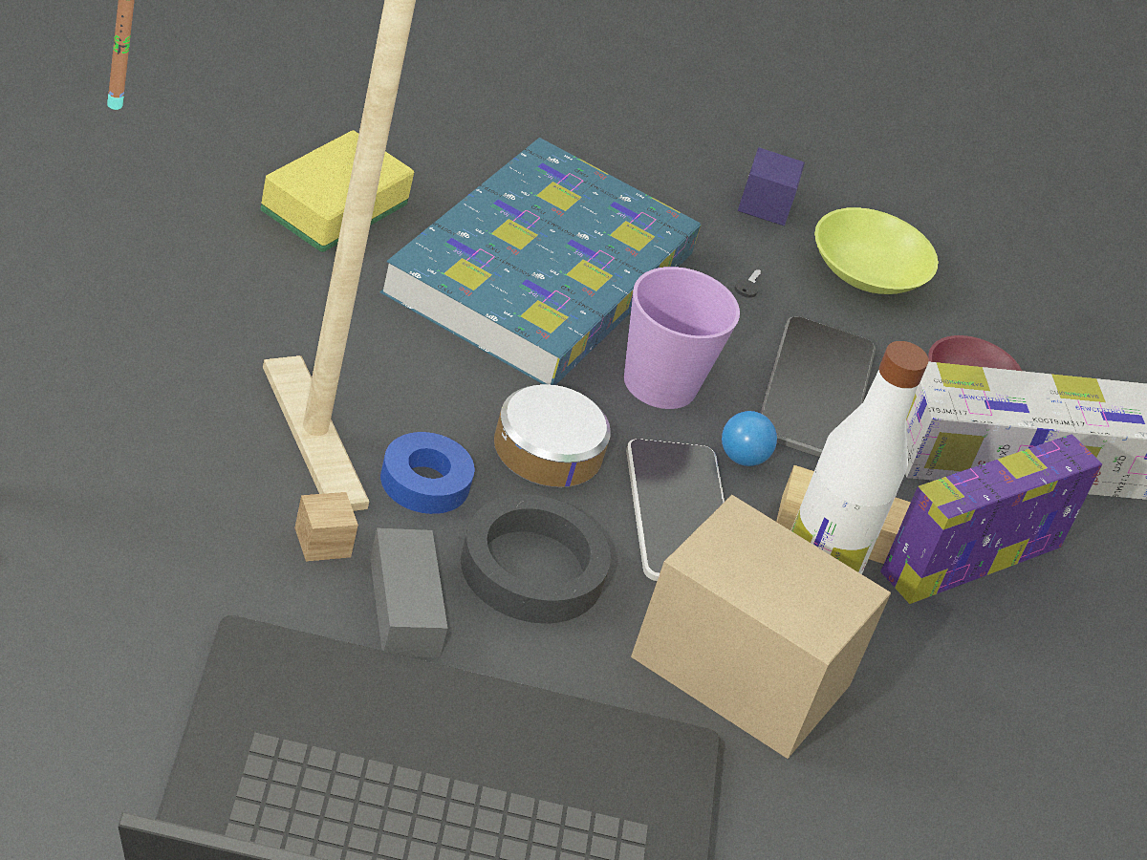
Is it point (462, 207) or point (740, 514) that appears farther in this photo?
point (462, 207)

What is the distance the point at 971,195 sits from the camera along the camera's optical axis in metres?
2.21

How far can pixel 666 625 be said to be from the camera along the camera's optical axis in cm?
164.3

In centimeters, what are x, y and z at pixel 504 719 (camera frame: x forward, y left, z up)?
(159.6, 4.7, -19.4)

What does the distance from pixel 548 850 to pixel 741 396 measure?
51.9 cm

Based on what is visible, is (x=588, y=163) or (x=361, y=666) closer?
(x=361, y=666)

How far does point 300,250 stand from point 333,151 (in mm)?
101

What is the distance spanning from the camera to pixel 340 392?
5.965 ft

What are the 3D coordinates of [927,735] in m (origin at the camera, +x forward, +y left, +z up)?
(1.687, -0.251, -0.217)

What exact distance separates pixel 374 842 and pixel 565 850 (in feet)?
0.41

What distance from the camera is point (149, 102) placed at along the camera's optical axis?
203.6cm

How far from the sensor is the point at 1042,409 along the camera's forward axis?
1.88 metres

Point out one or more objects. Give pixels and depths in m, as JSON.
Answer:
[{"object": "can", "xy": [551, 436], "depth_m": 1.781}, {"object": "phone", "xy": [815, 382], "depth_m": 1.939}]

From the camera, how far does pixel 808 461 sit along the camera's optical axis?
6.162 ft

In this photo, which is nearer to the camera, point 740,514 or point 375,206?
point 740,514

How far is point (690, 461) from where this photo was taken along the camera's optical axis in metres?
1.83

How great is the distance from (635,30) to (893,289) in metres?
0.43

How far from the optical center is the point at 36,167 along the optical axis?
76.29 inches
